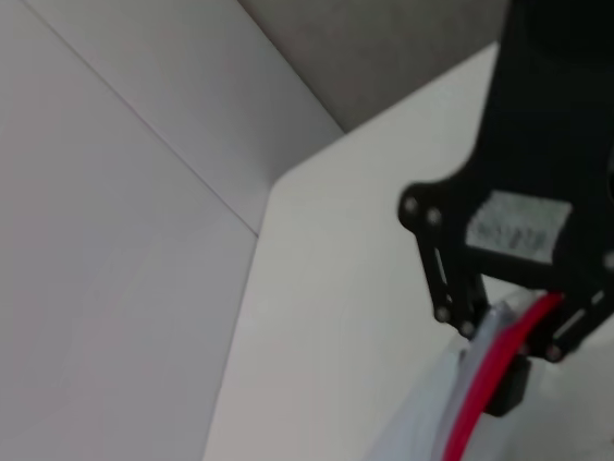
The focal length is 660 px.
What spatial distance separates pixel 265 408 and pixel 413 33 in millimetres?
475

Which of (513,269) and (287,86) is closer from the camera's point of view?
(513,269)

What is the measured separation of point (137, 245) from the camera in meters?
0.518

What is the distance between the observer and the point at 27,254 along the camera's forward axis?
1.439 ft

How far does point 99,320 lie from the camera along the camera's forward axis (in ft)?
1.522

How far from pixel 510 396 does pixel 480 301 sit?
0.025 meters

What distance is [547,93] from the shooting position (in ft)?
0.509

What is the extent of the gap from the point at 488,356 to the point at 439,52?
63.9 cm

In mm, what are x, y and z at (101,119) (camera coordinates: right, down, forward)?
(-168, -91, 540)

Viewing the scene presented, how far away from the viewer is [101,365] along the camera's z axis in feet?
1.480

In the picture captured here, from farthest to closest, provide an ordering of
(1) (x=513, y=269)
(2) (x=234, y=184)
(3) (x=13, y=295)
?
1. (2) (x=234, y=184)
2. (3) (x=13, y=295)
3. (1) (x=513, y=269)

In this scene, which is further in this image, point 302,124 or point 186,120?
point 302,124

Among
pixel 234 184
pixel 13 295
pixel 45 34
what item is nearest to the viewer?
pixel 13 295

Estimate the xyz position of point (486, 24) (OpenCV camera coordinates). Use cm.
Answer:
(18.8, -21.7, 71.3)

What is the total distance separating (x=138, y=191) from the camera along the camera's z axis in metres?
0.542

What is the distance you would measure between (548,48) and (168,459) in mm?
399

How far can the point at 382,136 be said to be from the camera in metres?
0.569

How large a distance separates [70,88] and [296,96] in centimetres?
32.6

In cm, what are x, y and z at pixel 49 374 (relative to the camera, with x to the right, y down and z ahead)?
(-16.3, 9.1, 41.9)

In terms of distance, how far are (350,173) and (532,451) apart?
0.336m

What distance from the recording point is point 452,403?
0.162m

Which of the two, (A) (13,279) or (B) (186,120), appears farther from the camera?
(B) (186,120)

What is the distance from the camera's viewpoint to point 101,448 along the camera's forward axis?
427 mm
